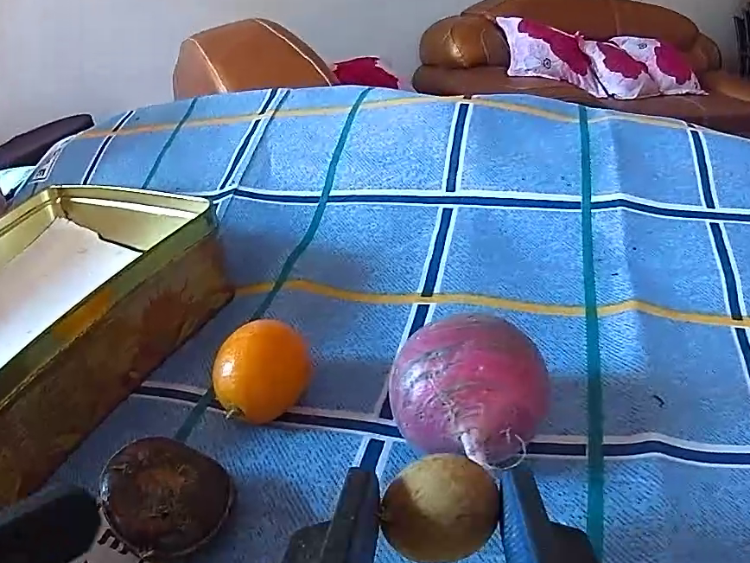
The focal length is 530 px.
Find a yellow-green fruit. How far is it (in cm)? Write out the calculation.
Pixel: (440, 509)
Edges: (440, 454), (440, 562)
Apparent span = 562 - 454 = 108 px
Physical span ≈ 2.5 cm
Depth = focal length · physical span / apparent span = 530 · 2.5 / 108 = 12.3 cm
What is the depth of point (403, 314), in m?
0.245
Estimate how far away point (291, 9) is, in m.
2.007
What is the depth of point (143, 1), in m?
1.672
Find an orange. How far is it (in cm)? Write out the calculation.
Pixel: (263, 369)
Edges: (219, 401), (303, 338)
Apparent span = √((303 - 219)² + (401 - 338)²) = 105 px
Physical span ≈ 3.9 cm
Depth = focal length · physical span / apparent span = 530 · 3.9 / 105 = 19.7 cm
